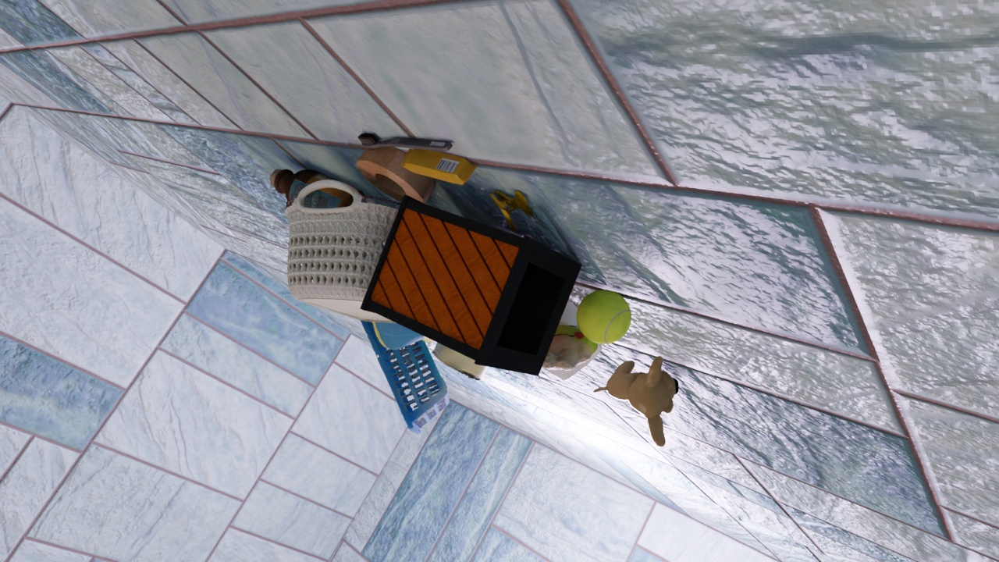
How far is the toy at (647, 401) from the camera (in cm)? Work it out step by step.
Opposite edges: (596, 388), (663, 446)
Physical span ≈ 13.1 cm
Span in pixels = √((663 − 596)² + (446 − 388)²) = 89 px
Focal length ≈ 720 px
Depth = focal length × physical span / span in pixels = 720 × 13.1 / 89 = 106.0 cm
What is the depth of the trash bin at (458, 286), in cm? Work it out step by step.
Opposite edges: (380, 254), (558, 322)
Physical span ≈ 22.1 cm
Span in pixels = √((558 − 380)² + (322 − 254)²) = 191 px
Depth = focal length × physical span / span in pixels = 720 × 22.1 / 191 = 83.3 cm
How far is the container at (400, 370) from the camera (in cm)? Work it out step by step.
Opposite edges: (370, 321), (419, 432)
Physical span ≈ 22.5 cm
Span in pixels = √((419 − 370)² + (432 − 321)²) = 121 px
Depth = focal length × physical span / span in pixels = 720 × 22.5 / 121 = 133.9 cm
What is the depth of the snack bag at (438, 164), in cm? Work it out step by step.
Opposite edges: (404, 156), (472, 174)
Physical span ≈ 7.4 cm
Span in pixels = √((472 − 404)² + (174 − 156)²) = 70 px
Depth = focal length × physical span / span in pixels = 720 × 7.4 / 70 = 76.1 cm
